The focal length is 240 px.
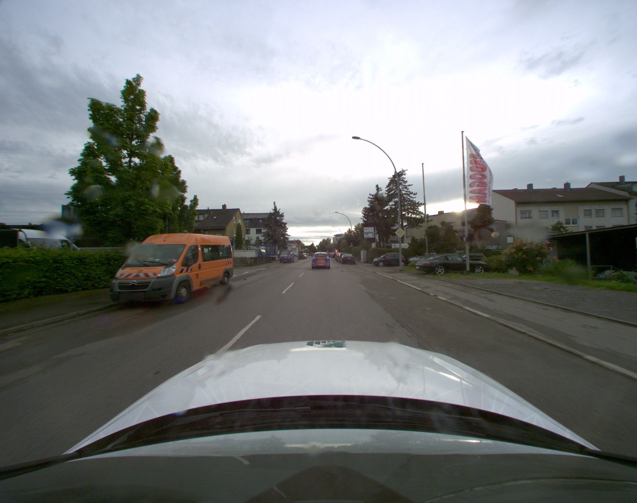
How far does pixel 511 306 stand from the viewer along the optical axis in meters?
6.26

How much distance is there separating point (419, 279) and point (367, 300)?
6.68 meters

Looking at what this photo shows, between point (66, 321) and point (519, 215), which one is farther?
point (519, 215)

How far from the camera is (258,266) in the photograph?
97.1ft

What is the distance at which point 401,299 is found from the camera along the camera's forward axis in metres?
7.65

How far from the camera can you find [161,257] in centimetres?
933

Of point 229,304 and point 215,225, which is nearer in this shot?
point 229,304

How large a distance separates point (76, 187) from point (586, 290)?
21190 millimetres

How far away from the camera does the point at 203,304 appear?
7525mm

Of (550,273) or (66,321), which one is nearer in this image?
(66,321)

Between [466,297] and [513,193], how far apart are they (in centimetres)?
4484

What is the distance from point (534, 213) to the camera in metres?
38.4

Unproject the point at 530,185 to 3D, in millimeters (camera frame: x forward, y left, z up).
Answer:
(42040, -36583, 11195)

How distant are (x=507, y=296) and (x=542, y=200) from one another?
4304 cm

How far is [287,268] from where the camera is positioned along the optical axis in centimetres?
2492

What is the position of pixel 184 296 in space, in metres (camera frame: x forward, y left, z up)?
(8.11, 4.69, -1.56)

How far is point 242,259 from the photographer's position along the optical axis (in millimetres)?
27751

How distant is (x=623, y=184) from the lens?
39.6 meters

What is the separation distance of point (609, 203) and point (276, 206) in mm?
58071

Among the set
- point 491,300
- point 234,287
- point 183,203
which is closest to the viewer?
point 491,300

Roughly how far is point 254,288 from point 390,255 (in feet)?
65.0

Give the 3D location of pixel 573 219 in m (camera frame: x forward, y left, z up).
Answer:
(39.15, -41.23, 4.96)

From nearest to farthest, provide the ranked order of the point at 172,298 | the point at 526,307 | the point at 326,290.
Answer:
the point at 526,307 → the point at 172,298 → the point at 326,290
